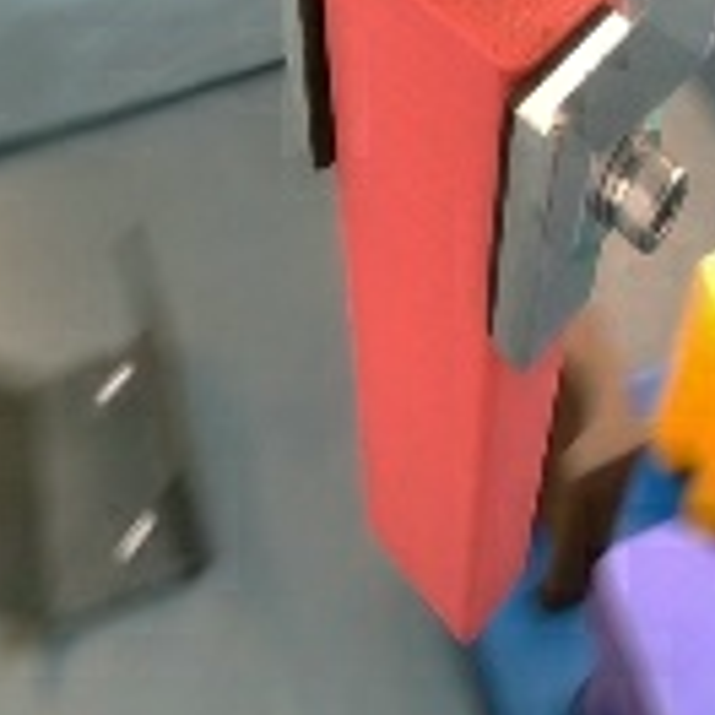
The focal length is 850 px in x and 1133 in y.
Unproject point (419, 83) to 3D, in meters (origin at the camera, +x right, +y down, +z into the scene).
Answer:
(0.009, -0.030, 0.125)

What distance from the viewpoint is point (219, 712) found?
1.359 feet

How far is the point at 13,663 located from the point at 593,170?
0.406 meters

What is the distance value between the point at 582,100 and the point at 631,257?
433 millimetres

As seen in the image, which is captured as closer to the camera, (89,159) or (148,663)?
(148,663)

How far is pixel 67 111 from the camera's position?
1.933 ft

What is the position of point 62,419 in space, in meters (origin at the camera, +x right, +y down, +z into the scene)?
(-0.167, 0.027, 0.485)

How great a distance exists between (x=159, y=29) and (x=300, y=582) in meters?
0.316

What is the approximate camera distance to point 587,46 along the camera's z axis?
0.108m

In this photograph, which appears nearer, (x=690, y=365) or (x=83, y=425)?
(x=690, y=365)

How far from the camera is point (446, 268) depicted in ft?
0.471

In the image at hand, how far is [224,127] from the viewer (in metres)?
0.584

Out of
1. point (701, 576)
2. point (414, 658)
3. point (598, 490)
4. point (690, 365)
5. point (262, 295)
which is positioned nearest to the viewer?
point (701, 576)

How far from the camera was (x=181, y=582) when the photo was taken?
17.47 inches

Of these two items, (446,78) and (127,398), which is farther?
(127,398)

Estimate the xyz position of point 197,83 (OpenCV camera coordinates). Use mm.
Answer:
(-111, -143, 597)

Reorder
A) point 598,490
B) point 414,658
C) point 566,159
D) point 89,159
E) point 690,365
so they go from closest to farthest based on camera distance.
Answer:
point 566,159
point 598,490
point 690,365
point 414,658
point 89,159

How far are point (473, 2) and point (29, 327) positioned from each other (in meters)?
0.461

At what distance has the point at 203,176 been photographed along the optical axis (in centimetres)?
56.6

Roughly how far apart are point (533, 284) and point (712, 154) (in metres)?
0.479

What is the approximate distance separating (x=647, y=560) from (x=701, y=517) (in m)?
0.118

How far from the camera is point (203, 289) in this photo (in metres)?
0.526

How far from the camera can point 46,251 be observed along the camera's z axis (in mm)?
546
